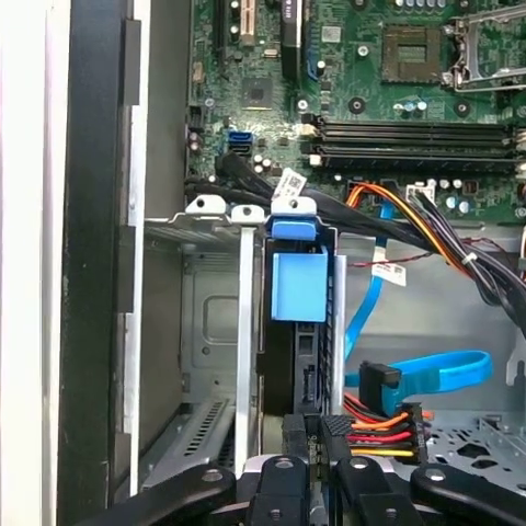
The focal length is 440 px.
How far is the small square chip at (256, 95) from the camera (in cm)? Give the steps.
Actual size ≈ 2.2 cm
Endpoints: (256, 78), (256, 109)
Apparent size = 109 − 78 = 31 px
Depth = focal length × actual size / apparent size = 440 × 2.2 / 31 = 31.2 cm
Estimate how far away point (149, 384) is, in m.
0.232
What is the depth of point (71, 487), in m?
0.153
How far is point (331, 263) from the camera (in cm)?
17.8
